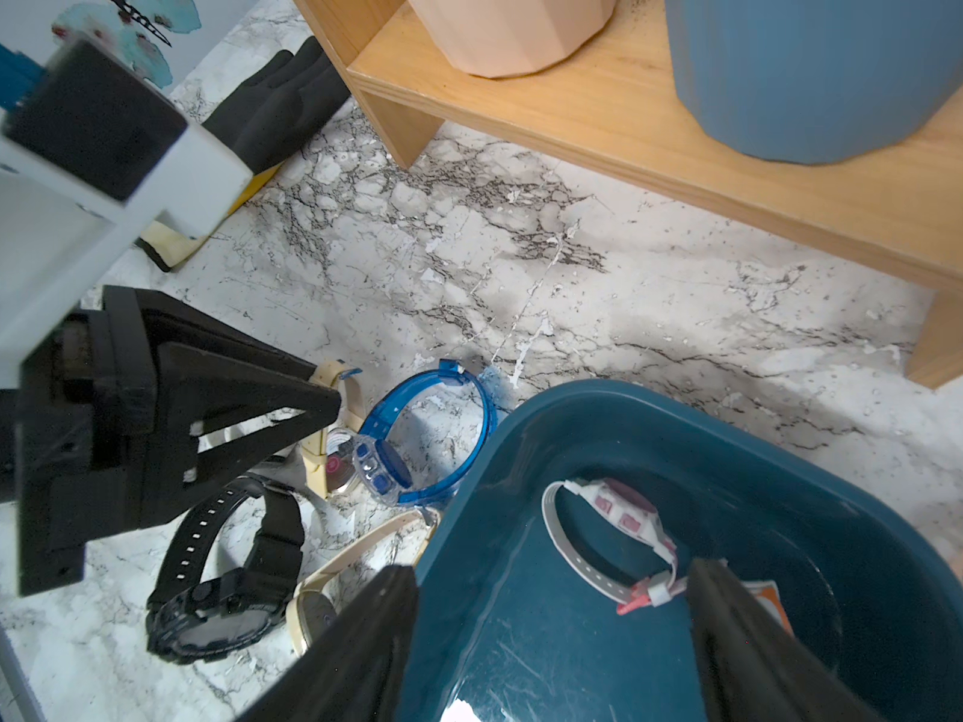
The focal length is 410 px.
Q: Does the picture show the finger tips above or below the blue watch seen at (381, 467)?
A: below
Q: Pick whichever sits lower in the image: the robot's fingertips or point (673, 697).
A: point (673, 697)
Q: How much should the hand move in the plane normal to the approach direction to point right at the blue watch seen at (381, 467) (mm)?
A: left by 81 / down by 50
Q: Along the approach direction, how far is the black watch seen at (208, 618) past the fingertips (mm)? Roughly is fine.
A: 50
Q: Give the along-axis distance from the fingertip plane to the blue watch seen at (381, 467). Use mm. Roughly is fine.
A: 97
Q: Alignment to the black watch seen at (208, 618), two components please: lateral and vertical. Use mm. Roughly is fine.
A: left by 150 / down by 91
